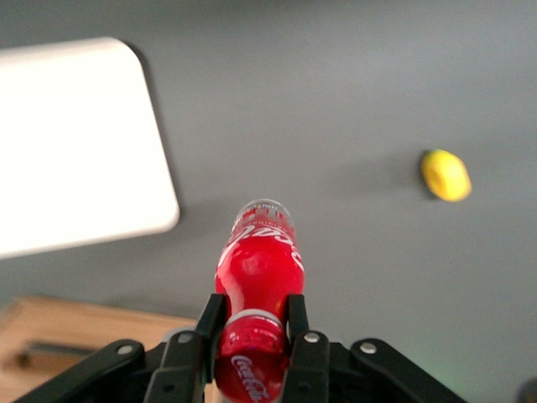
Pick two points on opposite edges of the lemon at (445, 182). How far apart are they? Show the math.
True size ~ 8.4 cm
Opposite edges: (437, 149), (451, 202)
Apparent size = sqrt((451 - 437)**2 + (202 - 149)**2) = 55 px
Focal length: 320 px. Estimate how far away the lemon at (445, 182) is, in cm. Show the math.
Depth = focal length * true size / apparent size = 320 * 8.4 / 55 = 48.9 cm
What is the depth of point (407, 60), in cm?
45.6
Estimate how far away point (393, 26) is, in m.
0.439
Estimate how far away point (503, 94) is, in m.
0.490
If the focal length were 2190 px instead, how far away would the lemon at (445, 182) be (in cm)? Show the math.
Depth = focal length * true size / apparent size = 2190 * 8.4 / 55 = 334.5 cm
